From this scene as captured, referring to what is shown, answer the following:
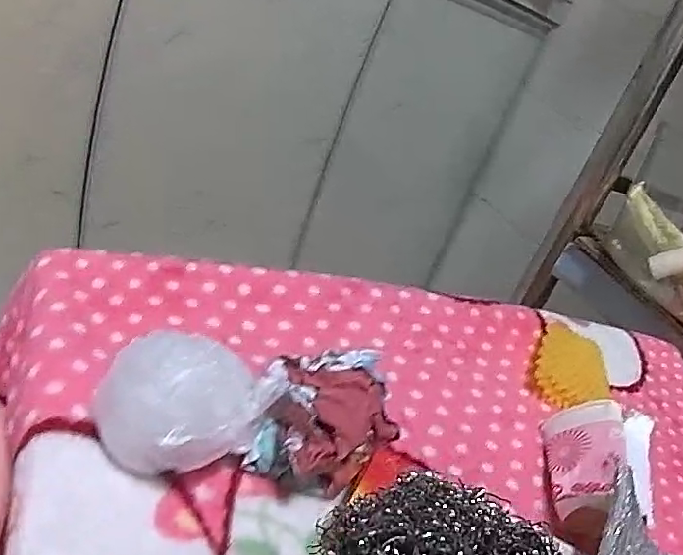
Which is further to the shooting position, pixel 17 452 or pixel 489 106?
pixel 489 106

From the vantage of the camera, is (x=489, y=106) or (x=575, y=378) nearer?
(x=575, y=378)

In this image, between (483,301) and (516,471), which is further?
(483,301)

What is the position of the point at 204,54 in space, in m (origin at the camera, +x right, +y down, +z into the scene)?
(-0.188, -0.314, 0.783)

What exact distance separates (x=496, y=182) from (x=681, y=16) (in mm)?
699

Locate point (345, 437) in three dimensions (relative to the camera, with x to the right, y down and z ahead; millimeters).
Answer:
(1, 62, 229)

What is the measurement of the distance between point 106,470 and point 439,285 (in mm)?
1157

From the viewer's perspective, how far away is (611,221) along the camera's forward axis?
23.78 inches

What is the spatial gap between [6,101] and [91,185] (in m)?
0.184

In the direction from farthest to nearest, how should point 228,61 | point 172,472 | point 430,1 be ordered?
point 430,1 → point 228,61 → point 172,472

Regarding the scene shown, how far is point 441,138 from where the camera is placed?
1112mm

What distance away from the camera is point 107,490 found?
21.4cm

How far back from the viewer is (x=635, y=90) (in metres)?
0.556

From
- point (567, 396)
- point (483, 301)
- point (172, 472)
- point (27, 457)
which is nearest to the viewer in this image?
point (27, 457)

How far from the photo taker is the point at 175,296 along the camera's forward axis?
330 millimetres

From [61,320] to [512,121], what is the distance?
105.4 centimetres

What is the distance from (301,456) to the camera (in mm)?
222

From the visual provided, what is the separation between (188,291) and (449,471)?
0.174 meters

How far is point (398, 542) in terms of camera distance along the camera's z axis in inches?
4.66

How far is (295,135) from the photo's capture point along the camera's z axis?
3.094 feet

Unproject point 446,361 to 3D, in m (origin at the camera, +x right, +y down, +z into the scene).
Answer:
(0.066, 0.052, 0.372)

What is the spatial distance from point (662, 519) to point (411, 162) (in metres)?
0.880

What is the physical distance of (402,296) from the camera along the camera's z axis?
0.401 m
